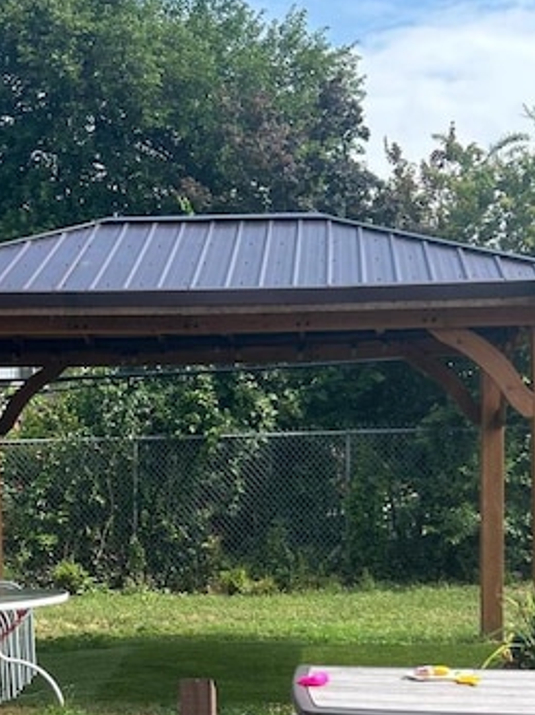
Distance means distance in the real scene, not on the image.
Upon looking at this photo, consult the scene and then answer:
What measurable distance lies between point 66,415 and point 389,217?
10133 mm

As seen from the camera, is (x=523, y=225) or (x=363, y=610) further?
(x=523, y=225)

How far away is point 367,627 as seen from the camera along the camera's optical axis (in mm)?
10029

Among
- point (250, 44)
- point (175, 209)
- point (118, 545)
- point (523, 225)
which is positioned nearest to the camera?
point (118, 545)

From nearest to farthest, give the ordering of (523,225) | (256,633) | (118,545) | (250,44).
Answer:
(256,633) → (118,545) → (523,225) → (250,44)

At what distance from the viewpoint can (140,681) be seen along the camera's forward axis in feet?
25.5

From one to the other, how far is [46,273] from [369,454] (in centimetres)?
675

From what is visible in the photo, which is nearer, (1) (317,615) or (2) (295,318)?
(2) (295,318)

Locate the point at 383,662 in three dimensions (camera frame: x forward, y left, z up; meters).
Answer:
(7.91, -0.78, -2.02)

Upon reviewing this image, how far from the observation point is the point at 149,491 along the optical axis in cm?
1334

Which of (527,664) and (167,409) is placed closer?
(527,664)

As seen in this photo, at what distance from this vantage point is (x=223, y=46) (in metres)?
36.4

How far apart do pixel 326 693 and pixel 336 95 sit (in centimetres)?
2908

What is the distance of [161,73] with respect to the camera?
1310 inches

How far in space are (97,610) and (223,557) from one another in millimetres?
2349

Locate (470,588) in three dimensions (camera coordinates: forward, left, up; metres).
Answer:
(12.76, -2.15, -2.44)

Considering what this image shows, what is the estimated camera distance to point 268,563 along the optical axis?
43.4ft

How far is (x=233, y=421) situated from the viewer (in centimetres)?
1408

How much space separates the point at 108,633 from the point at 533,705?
256 inches

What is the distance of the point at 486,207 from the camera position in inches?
680

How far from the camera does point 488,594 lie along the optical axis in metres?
8.42

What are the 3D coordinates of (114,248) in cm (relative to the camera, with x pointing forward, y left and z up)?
(835, 104, 72)

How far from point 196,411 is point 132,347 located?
388 centimetres
